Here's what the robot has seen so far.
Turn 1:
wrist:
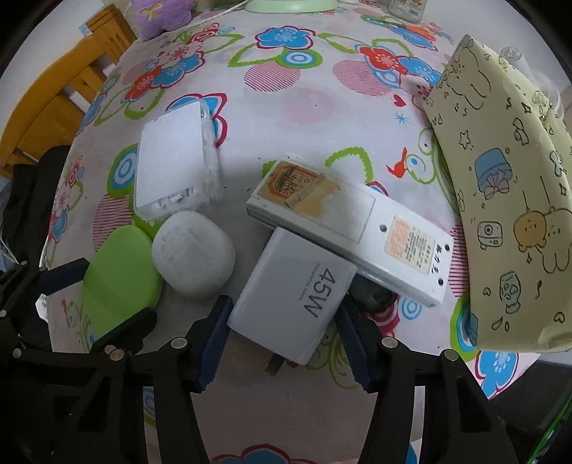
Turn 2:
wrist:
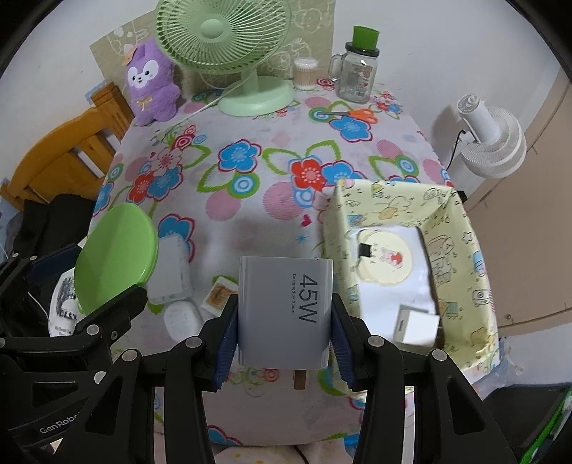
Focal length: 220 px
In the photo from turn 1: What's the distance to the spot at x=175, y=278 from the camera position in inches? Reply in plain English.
The spot at x=175, y=278 lies at roughly 4.5 inches from the camera.
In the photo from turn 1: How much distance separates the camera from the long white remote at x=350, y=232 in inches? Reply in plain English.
The camera is separated from the long white remote at x=350, y=232 by 4.2 inches.
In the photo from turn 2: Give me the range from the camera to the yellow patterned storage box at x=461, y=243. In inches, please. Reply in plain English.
The scene depth at the yellow patterned storage box at x=461, y=243 is 7.3 inches.
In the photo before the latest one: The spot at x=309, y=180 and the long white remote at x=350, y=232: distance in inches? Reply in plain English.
From the spot at x=309, y=180 to the long white remote at x=350, y=232 it is 1.4 inches.
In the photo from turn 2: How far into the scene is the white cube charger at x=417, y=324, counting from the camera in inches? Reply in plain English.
Along the camera's viewing axis, the white cube charger at x=417, y=324 is 8.0 inches out.
